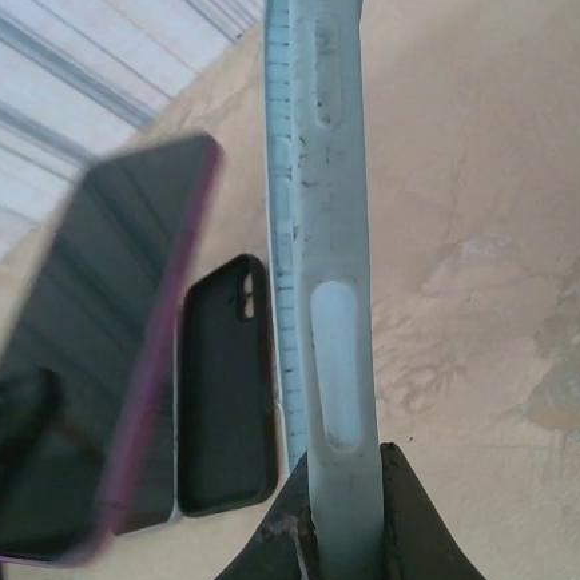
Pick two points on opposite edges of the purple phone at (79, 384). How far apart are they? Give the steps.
Real size: about 14.4 cm
Endpoints: (23, 561), (155, 147)
Size in the image = sqrt((155 - 23)^2 + (561 - 147)^2) = 435 px
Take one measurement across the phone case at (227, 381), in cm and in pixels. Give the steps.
Real size: about 15.2 cm
Endpoints: (227, 263), (227, 508)
Size in the image = 508 - 263 = 245 px
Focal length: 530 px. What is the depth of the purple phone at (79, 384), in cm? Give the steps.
Depth = focal length * real size / size in the image = 530 * 14.4 / 435 = 17.5 cm
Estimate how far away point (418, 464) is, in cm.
22.9
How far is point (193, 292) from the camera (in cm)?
36.4
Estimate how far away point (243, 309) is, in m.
0.33
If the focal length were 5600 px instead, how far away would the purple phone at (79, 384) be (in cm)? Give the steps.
Depth = focal length * real size / size in the image = 5600 * 14.4 / 435 = 185.4 cm
